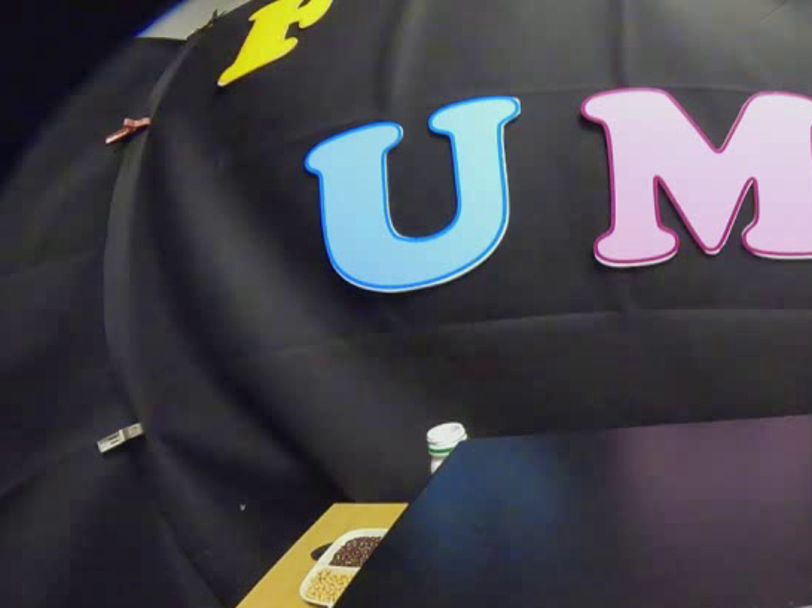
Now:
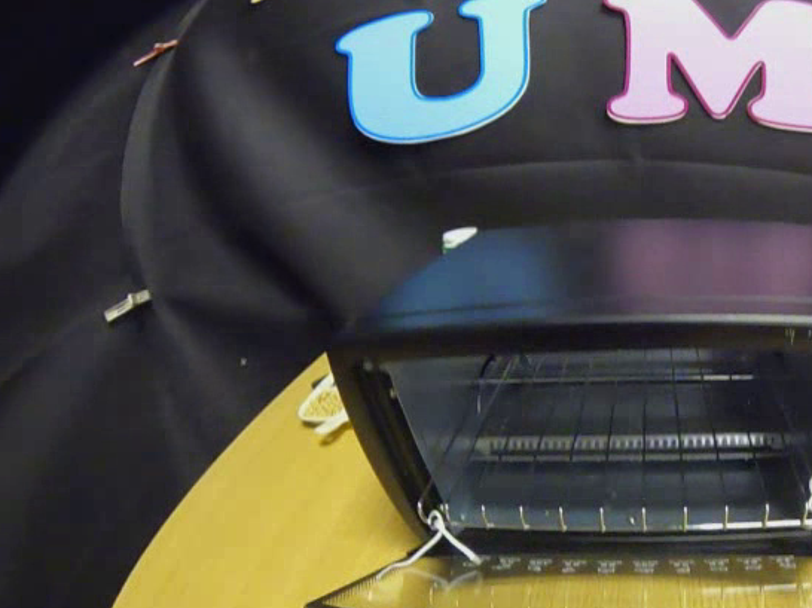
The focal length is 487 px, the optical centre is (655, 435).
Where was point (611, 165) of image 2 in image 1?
[602, 318]
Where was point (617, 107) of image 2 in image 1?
[605, 248]
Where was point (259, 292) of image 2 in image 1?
[253, 438]
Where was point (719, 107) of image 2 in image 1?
[711, 241]
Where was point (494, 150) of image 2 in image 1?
[478, 302]
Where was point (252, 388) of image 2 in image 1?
[256, 533]
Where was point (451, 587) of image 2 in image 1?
out of view
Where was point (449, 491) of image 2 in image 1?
out of view
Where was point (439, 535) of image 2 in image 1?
out of view
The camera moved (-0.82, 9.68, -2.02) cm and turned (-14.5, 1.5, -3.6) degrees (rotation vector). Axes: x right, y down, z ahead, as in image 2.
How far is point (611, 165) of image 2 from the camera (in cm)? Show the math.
Match in image 1: (602, 318)
Lens distortion: too large to triangulate
Depth by eye ≈ 59.9 cm
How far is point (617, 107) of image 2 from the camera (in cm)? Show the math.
Match in image 1: (605, 248)
Lens distortion: too large to triangulate
Depth by eye ≈ 53.7 cm
